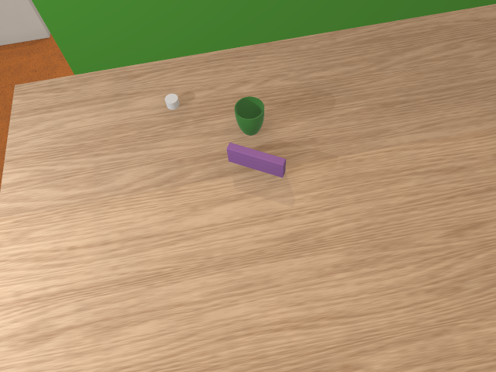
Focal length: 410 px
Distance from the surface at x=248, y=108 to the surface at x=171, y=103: 137 millimetres
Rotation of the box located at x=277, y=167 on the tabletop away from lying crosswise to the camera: 21°
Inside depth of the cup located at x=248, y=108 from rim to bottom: 49 millimetres
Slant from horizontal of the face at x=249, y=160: 90°
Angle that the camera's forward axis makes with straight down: 30°
